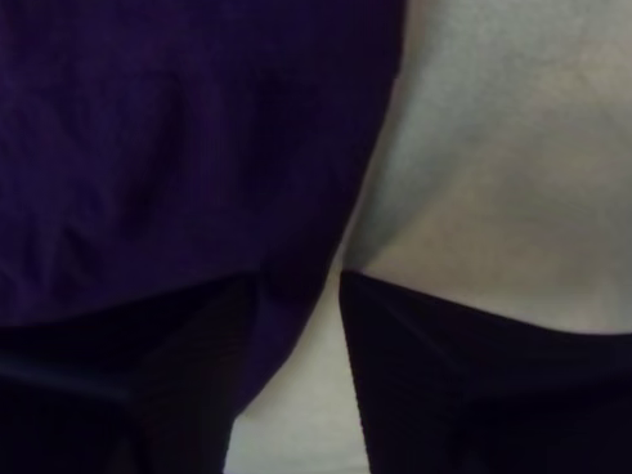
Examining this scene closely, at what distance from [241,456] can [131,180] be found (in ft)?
0.493

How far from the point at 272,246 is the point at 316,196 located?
2.0cm

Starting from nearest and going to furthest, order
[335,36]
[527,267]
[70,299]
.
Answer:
1. [335,36]
2. [527,267]
3. [70,299]

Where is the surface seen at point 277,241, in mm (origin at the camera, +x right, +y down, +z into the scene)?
(-10, 1, 115)

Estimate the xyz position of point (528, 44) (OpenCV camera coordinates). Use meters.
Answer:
(0.045, -0.038, 0.077)

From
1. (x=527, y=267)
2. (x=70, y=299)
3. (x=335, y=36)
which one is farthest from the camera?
(x=70, y=299)

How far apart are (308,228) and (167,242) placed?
0.147ft

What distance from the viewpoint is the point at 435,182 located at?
0.327 ft

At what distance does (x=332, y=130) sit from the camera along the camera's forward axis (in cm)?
9.6

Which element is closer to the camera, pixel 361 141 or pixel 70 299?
pixel 361 141

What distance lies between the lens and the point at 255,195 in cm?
11.0

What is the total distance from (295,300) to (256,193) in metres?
0.033

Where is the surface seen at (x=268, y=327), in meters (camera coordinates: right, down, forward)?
(-0.014, 0.028, 0.133)

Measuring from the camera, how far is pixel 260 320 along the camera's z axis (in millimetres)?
131

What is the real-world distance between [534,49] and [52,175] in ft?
0.473

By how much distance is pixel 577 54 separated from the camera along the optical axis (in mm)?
75

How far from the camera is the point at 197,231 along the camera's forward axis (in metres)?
0.121

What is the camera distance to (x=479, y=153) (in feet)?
0.306

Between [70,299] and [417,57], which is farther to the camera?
[70,299]

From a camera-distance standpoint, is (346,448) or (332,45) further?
(346,448)

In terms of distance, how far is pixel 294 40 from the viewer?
8.8 centimetres

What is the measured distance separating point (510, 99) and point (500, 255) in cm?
4.0

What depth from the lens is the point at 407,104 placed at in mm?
92
